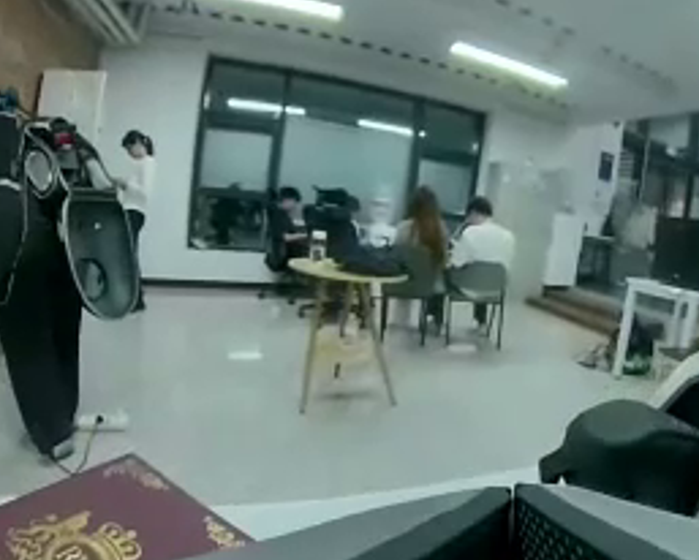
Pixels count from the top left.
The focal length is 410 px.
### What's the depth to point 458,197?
5.051 m

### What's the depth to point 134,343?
2.902 m

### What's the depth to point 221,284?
4.755 m

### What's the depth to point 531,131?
4.794 m

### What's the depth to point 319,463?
1.688 m

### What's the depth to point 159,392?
2.237 m

